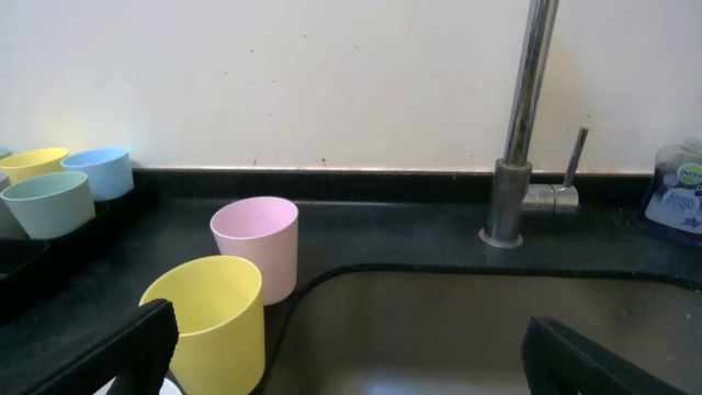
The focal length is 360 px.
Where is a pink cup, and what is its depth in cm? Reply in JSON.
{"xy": [252, 224], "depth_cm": 35.2}
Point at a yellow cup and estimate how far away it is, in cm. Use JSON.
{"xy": [211, 286], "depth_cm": 26.9}
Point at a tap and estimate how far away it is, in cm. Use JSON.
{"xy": [518, 196], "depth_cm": 37.8}
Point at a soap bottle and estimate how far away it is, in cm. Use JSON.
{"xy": [671, 209], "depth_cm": 41.4}
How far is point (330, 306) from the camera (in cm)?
34.2
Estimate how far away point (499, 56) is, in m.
0.423
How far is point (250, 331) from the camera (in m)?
0.232
